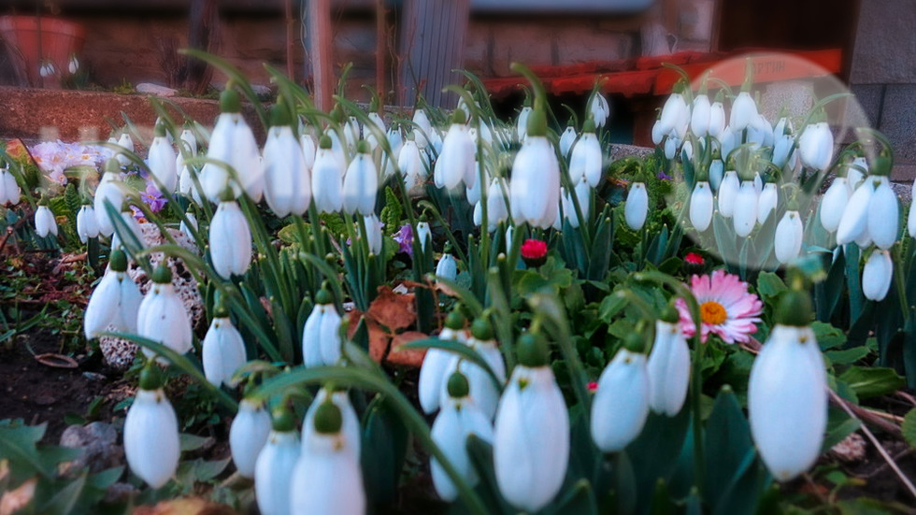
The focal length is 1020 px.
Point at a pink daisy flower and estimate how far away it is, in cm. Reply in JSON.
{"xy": [722, 307], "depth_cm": 50.7}
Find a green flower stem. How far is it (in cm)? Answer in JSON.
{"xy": [694, 367], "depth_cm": 37.0}
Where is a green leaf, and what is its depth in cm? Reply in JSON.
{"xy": [872, 380], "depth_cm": 50.5}
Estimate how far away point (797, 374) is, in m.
0.310
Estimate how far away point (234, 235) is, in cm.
43.6
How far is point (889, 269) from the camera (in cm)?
50.4
